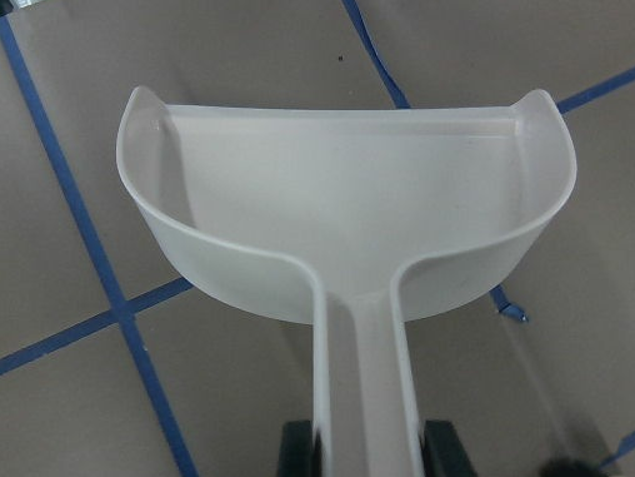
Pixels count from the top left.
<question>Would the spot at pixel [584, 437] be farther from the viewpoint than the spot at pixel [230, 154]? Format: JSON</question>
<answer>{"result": true}</answer>
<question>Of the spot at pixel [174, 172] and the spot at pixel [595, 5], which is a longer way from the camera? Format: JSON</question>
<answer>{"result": "spot at pixel [595, 5]"}</answer>
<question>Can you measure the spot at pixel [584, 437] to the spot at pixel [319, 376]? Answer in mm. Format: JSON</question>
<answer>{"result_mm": 331}</answer>
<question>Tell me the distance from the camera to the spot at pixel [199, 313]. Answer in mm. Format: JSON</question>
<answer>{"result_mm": 397}</answer>
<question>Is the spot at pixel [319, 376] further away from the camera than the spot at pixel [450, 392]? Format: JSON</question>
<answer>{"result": false}</answer>
